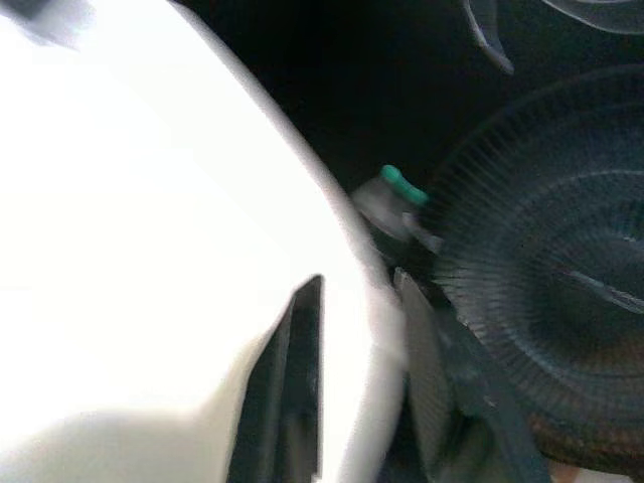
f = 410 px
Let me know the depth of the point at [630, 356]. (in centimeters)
42.2 cm.
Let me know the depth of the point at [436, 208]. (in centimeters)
47.4 cm.
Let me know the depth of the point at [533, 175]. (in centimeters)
43.2 cm.
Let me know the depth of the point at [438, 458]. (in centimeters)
7.3 cm.
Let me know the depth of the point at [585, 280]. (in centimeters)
42.9 cm.
